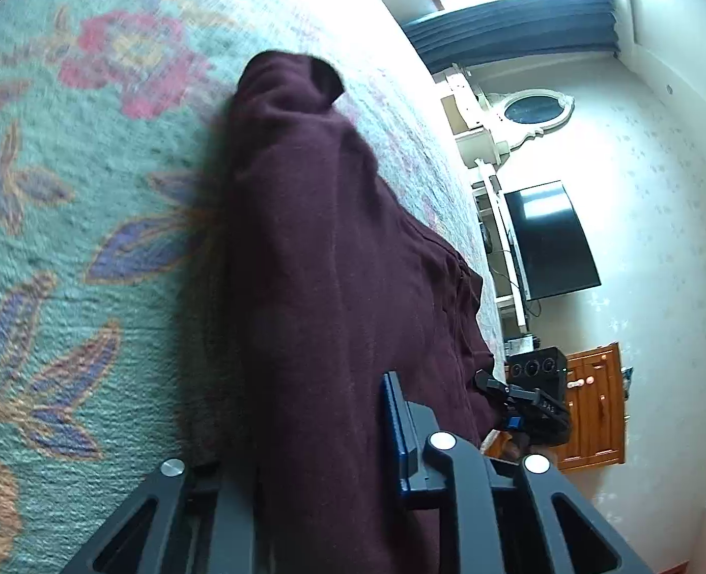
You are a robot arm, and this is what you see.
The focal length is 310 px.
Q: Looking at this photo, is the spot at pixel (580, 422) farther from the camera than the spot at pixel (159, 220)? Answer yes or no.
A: yes
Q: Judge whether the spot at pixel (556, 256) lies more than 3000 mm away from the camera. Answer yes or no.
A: no
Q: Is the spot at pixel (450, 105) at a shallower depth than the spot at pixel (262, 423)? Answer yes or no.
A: no
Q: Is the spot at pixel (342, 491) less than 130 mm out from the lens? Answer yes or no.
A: yes
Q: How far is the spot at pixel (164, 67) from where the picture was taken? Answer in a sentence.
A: In this image, the depth of the spot at pixel (164, 67) is roughly 78 mm.
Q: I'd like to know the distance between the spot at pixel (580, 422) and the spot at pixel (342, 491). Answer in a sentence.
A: The distance of the spot at pixel (580, 422) from the spot at pixel (342, 491) is about 1530 mm.
